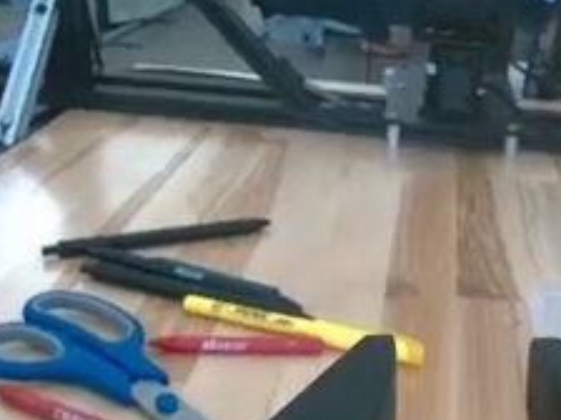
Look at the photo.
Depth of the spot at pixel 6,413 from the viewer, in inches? approximately 15.0 in
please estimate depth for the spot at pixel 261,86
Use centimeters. approximately 80.5 cm
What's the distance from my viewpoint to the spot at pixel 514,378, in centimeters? approximately 40.5 cm
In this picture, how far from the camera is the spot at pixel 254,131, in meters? approximately 0.761 m
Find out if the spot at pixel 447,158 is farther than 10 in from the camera yes
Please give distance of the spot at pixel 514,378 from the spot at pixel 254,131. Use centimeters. approximately 41.4 cm
